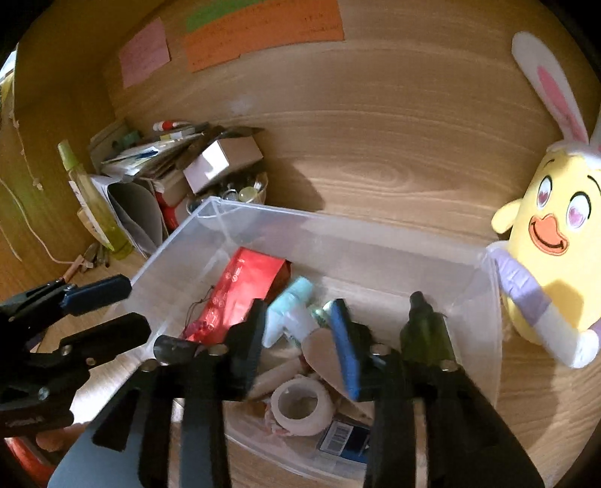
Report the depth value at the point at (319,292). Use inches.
It's about 8.6 inches away.
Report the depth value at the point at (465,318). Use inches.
It's about 5.7 inches away.
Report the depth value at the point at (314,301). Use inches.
It's about 8.4 inches away.
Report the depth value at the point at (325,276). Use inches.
It's about 9.0 inches away.
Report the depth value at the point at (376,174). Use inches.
It's about 9.7 inches away.
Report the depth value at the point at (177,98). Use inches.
It's about 10.3 inches away.
